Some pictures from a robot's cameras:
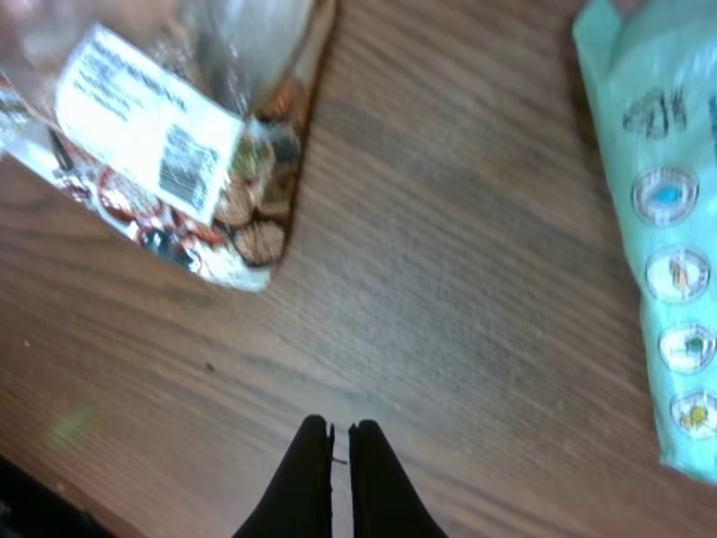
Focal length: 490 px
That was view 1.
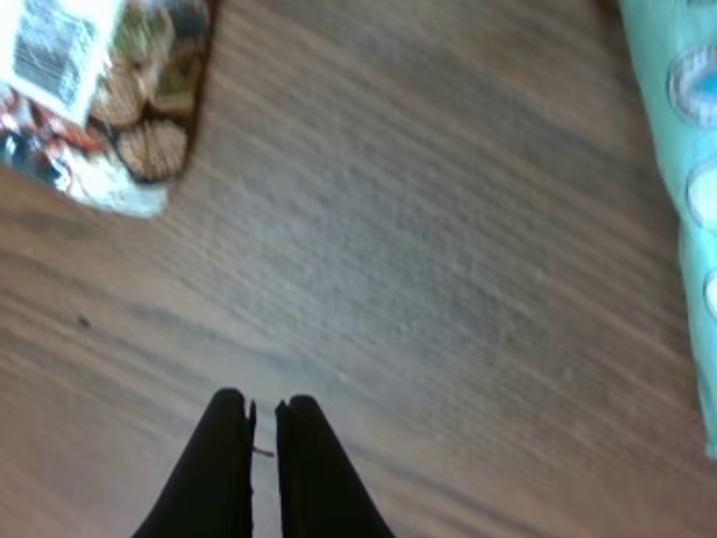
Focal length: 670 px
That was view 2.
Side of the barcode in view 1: left.
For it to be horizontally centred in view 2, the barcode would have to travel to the right.
